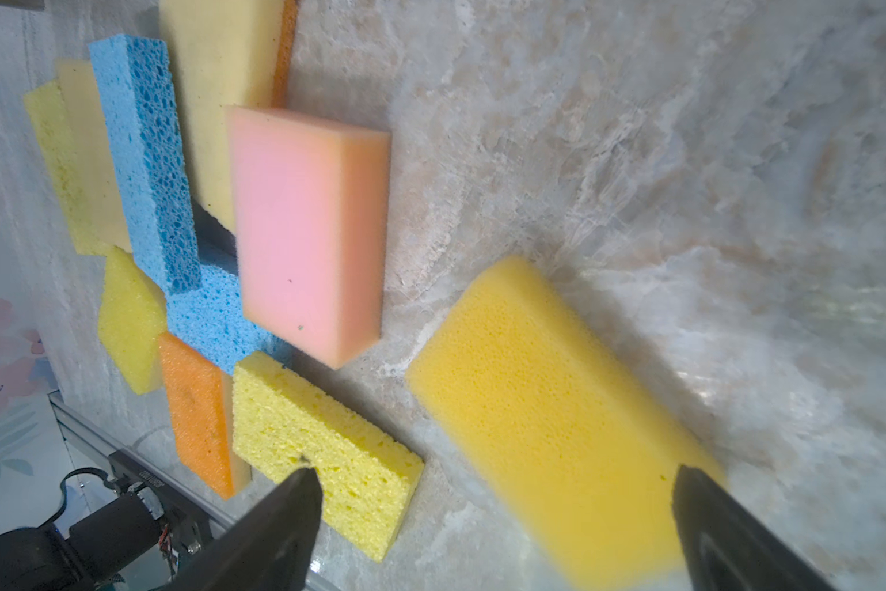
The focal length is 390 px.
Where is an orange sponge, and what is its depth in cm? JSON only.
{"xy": [198, 385], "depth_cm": 27.4}
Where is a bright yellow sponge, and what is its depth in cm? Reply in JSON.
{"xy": [44, 102], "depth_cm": 28.8}
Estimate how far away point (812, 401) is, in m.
0.121
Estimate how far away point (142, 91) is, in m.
0.183
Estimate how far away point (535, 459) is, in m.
0.147
